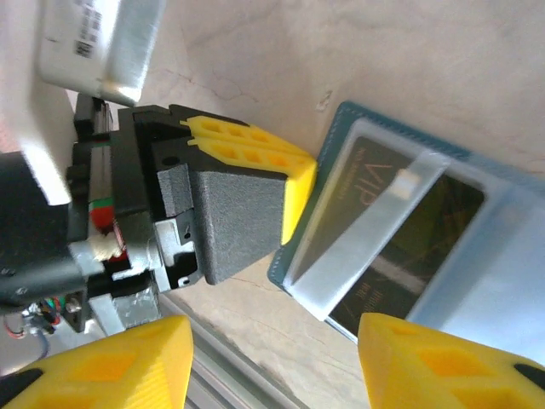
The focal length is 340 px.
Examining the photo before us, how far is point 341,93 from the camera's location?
0.153 meters

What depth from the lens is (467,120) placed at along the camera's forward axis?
0.128 m

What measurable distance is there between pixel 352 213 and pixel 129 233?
94 millimetres

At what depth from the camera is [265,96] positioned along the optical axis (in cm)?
17.6

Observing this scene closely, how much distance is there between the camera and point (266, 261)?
0.640ft

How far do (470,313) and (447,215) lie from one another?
1.58 inches

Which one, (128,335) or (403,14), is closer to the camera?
(128,335)

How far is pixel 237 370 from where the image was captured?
229mm

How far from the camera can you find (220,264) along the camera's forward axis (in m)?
0.140

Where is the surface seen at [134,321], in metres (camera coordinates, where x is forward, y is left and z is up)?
(0.109, 0.044, -0.038)

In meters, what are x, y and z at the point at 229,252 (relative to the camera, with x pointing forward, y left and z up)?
(0.138, 0.016, -0.019)

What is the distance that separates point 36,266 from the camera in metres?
0.110

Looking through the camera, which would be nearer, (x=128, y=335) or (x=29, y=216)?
(x=128, y=335)

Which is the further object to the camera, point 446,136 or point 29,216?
point 446,136

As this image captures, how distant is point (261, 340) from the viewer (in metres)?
0.210

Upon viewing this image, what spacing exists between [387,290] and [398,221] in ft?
0.103

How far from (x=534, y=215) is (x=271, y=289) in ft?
0.431

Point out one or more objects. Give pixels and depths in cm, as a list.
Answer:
- holder [358,115]: 14.6 cm
- dark card [426,225]: 13.2 cm
